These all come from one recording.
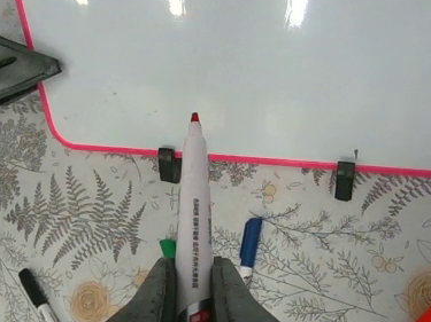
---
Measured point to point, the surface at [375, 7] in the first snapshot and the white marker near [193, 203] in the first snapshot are 0.25 m apart.
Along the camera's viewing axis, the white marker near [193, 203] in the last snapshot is 0.14 m out.
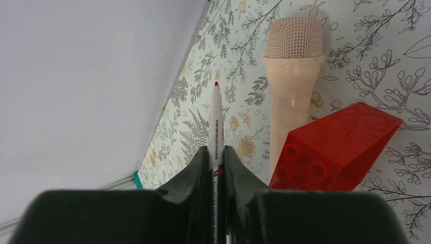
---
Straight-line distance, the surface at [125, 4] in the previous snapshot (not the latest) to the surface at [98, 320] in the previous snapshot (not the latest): 0.27 m.
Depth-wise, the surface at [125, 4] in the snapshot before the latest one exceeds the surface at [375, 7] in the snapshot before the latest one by 0.06 m.
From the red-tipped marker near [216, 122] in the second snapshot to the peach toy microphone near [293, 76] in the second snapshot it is 0.08 m.
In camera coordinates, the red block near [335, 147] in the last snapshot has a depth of 0.11 m.
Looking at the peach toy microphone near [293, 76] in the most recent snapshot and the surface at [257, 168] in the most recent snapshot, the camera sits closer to the peach toy microphone near [293, 76] in the most recent snapshot.
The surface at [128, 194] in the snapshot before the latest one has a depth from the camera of 0.47 m.
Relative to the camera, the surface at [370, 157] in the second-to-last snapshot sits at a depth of 0.38 m.
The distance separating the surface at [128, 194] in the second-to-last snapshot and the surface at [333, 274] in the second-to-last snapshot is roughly 0.20 m.
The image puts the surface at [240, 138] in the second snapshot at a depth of 0.30 m.
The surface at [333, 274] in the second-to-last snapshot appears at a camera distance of 0.39 m.
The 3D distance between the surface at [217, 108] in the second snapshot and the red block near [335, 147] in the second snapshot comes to 0.08 m.
